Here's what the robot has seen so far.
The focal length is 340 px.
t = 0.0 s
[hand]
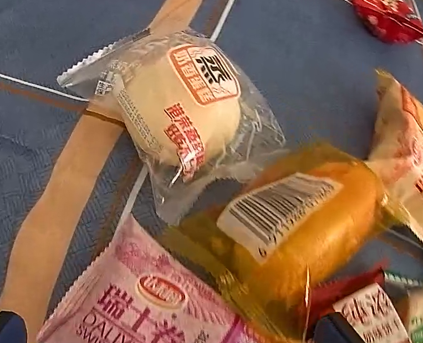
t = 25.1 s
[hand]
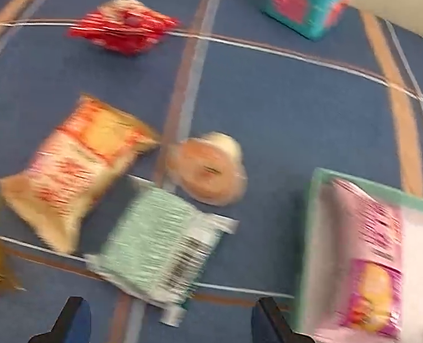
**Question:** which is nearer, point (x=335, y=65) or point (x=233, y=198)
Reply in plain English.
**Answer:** Point (x=233, y=198) is closer to the camera.

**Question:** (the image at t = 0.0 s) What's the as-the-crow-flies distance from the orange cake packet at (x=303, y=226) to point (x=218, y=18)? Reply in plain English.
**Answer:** roughly 17.5 centimeters

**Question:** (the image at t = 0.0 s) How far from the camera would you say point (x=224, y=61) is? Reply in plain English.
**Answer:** Maybe 15.1 centimeters.

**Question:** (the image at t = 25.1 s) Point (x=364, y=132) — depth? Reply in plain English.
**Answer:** Roughly 27.4 centimeters.

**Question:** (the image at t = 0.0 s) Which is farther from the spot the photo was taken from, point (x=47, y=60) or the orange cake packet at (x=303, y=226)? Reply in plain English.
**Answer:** My answer is point (x=47, y=60).

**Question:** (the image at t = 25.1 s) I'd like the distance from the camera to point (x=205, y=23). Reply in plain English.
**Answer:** About 31.9 centimeters from the camera.

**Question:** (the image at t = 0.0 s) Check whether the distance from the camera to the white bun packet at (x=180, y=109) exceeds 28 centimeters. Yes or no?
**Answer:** No

